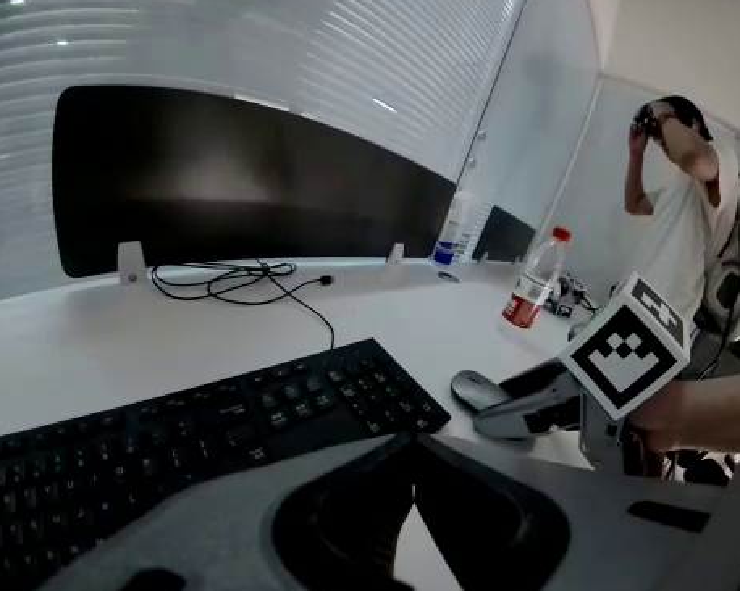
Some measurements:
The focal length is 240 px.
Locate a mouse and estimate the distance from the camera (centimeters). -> (x=470, y=386), 24.6 centimetres
